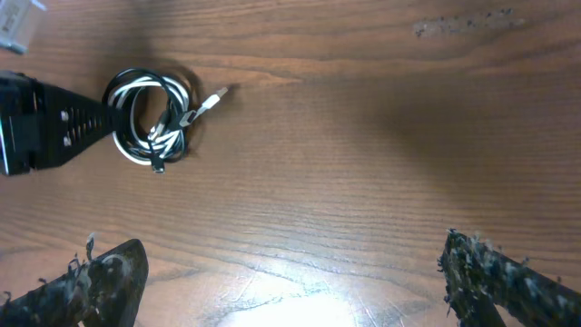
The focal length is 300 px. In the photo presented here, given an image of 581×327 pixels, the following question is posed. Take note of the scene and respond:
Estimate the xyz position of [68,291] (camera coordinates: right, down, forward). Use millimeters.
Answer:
(-48, 28, 63)

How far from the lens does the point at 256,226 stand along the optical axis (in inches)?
10.35

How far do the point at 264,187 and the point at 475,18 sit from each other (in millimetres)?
225

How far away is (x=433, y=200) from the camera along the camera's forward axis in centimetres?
22.8

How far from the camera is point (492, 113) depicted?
22.6 cm

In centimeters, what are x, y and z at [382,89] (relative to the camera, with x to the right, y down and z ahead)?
(8.1, -6.2, 25.1)

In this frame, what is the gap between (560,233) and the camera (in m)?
0.203

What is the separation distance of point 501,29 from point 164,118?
0.974 ft

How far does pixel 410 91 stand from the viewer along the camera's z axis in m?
0.244

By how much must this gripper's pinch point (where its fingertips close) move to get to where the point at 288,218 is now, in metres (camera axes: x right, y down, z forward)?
(0.001, 0.014, 0.162)

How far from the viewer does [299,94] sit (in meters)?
0.270

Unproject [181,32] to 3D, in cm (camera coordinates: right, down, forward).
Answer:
(-11.5, -14.0, 31.7)

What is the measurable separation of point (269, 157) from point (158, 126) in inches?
4.32

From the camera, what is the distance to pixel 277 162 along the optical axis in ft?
0.874

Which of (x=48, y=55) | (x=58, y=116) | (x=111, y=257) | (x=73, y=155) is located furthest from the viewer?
(x=48, y=55)

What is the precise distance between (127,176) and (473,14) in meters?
0.356

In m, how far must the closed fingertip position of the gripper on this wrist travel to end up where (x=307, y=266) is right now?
0.161

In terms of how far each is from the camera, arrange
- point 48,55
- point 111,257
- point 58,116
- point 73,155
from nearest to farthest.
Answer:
point 111,257 → point 58,116 → point 73,155 → point 48,55

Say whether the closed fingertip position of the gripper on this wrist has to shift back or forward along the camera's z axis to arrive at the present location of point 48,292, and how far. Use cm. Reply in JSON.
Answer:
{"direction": "back", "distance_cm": 3.2}

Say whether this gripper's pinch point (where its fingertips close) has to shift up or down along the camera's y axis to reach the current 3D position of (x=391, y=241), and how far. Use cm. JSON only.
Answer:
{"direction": "down", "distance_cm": 2.7}

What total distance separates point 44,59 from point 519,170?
1.704 feet

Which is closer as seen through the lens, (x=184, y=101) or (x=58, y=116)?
(x=58, y=116)

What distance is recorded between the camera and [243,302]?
25.6 centimetres

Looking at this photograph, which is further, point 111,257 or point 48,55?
point 48,55

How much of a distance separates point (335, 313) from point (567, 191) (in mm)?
191

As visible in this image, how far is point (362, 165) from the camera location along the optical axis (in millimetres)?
246

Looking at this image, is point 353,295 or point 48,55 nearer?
point 353,295
